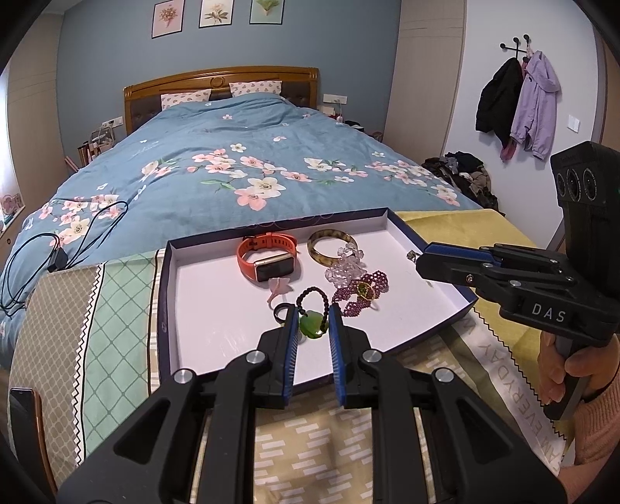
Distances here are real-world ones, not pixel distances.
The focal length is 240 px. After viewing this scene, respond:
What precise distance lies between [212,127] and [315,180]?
0.805 m

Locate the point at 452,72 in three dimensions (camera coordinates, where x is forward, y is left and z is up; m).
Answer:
(1.307, -1.174, 1.481)

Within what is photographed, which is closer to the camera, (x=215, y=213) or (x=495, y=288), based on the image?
(x=495, y=288)

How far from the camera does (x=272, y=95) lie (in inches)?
63.28

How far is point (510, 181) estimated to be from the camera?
1172mm

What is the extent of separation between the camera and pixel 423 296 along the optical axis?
0.250 m

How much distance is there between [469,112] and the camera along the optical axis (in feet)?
4.370

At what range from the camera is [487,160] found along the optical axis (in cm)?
132.0

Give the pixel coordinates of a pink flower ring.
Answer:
(279,287)

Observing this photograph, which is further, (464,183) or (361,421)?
(464,183)

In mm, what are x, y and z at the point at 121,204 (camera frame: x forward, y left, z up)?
(548, 582, 138)

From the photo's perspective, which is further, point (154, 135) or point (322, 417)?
point (154, 135)

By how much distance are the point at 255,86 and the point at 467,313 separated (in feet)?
6.734

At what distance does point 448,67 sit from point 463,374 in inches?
89.57

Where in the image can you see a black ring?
(279, 309)

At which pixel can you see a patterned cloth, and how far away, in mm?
[116,310], 188 mm

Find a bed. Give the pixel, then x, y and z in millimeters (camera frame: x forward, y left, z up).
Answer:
(232, 170), at (596, 215, 216)

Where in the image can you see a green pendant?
[312, 327]

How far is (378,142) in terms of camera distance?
112.6 centimetres

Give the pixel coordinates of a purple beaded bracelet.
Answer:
(360, 292)

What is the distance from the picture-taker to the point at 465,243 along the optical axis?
13.47 inches

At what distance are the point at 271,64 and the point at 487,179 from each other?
80.71 inches

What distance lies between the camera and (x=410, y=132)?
6.700 feet
